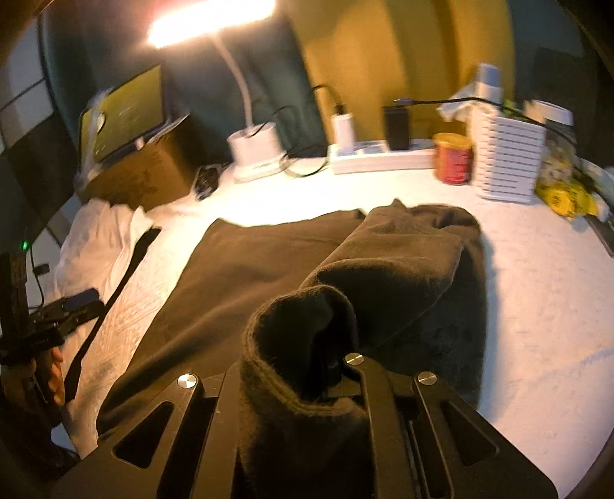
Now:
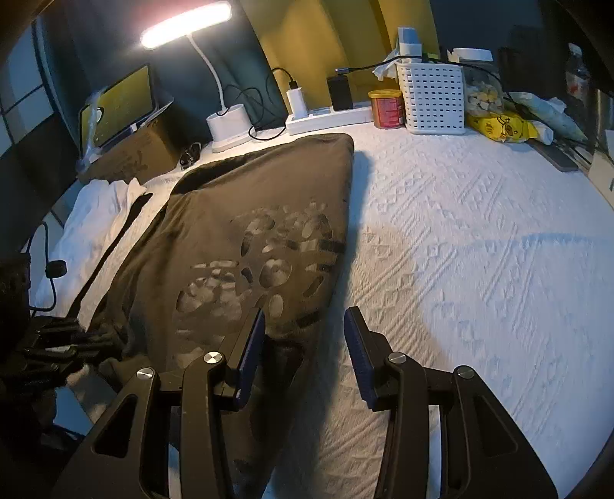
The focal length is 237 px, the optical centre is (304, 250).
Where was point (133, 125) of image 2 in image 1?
[140, 139]
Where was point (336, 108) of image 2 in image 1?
[390, 148]
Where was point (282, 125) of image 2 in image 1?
[321, 155]
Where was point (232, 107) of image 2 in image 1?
[260, 127]
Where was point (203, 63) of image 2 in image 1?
[227, 70]
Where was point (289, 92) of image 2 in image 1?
[334, 119]
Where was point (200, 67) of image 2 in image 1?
[224, 74]
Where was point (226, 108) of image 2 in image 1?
[254, 128]
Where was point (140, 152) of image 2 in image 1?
[147, 173]
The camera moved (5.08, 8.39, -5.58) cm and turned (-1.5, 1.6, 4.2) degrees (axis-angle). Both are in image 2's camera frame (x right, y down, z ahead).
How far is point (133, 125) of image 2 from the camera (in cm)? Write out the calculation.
Match in image 1: (140, 139)
Lens distortion: too large to triangulate
Depth by eye ≈ 33.8 cm
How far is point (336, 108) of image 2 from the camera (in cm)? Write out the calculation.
Match in image 1: (390, 148)
Lens distortion: too large to triangulate
Depth by eye ≈ 36.5 cm
